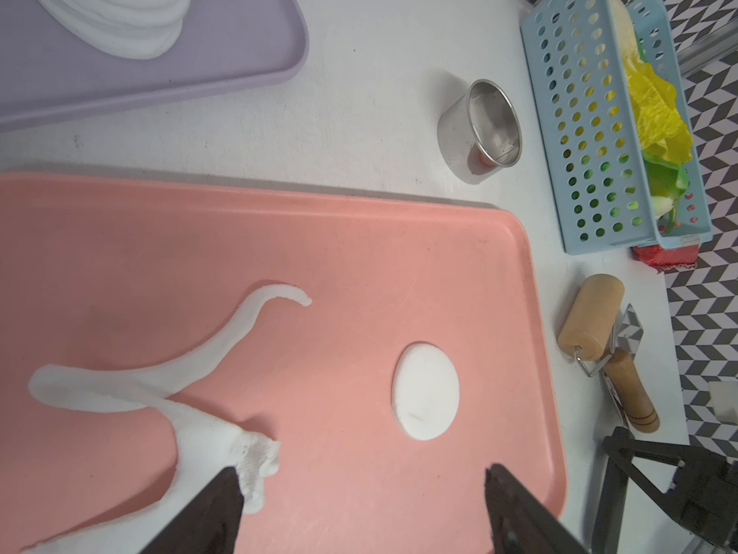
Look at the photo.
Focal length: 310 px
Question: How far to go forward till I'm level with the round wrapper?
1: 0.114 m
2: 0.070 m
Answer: 1

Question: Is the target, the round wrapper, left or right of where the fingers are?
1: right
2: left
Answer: 1

